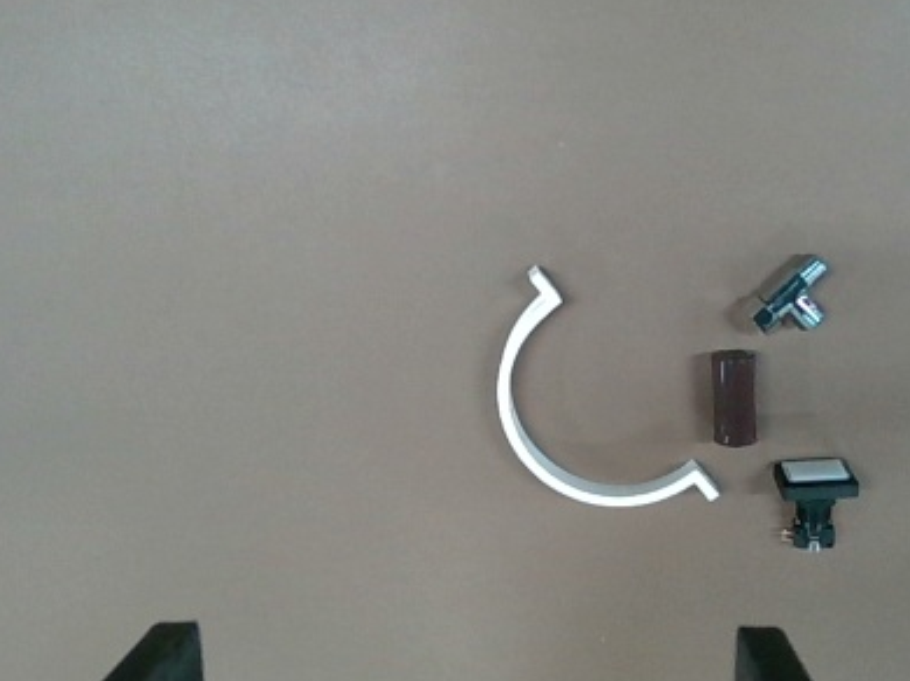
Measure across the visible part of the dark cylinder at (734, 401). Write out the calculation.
Real size ≈ 6.5 cm
Edge pixels: (733, 350), (735, 446)
Size in pixels = √((735 - 733)² + (446 - 350)²) = 96 px
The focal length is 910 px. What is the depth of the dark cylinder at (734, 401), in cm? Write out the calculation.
Distance from the camera = focal length · real size / size in pixels = 910 · 6.5 / 96 = 61.6 cm
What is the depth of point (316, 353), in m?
0.636
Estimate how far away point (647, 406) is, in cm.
63.1
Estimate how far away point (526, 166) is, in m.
0.601
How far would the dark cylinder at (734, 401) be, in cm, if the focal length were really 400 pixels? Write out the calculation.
Distance from the camera = focal length · real size / size in pixels = 400 · 6.5 / 96 = 27.1 cm
